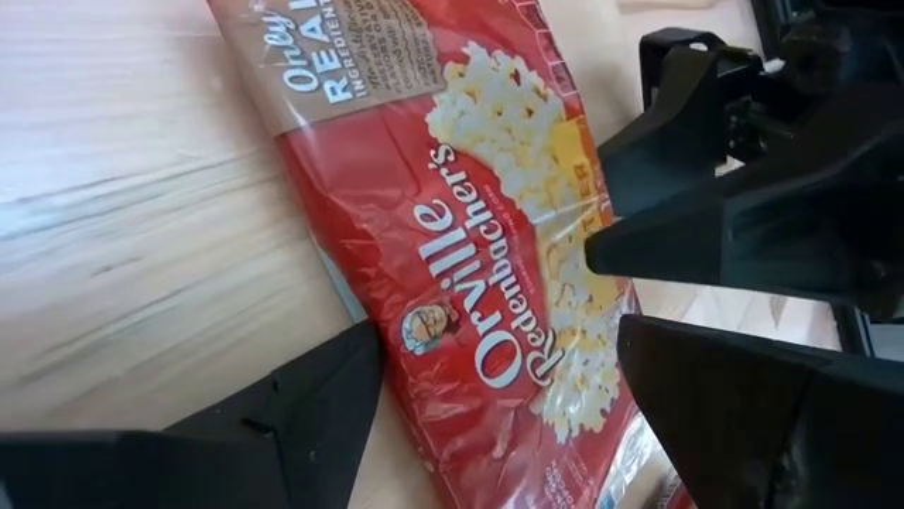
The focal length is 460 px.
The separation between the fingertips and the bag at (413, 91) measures 6.5 cm.
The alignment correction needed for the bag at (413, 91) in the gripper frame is 2.1 cm to the left and 5.6 cm up.
